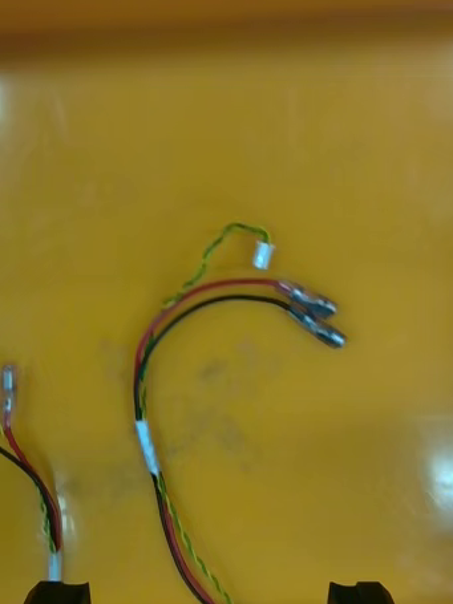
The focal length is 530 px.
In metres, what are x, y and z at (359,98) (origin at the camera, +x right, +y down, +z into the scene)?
(0.040, -0.061, 0.164)

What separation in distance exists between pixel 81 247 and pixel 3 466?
0.094 meters

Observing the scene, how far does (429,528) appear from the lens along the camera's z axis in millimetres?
212

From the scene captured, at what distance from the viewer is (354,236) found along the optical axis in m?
0.176

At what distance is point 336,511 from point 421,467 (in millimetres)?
38

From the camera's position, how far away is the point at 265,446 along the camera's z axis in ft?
0.650

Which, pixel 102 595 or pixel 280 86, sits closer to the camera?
pixel 280 86

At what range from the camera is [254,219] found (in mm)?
173

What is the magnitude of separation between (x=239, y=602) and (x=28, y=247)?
0.173m

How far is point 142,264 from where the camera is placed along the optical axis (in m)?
0.176

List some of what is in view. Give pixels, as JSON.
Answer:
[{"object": "cable", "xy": [146, 446]}]

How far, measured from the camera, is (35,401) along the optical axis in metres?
0.190

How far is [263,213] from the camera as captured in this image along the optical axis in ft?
0.568

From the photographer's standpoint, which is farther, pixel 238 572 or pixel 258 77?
pixel 238 572

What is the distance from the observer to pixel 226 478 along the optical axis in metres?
0.202

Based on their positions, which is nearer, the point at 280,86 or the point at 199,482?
the point at 280,86

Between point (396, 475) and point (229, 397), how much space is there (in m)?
0.075

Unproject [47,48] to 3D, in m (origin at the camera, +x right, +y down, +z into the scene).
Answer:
(-0.053, -0.074, 0.157)
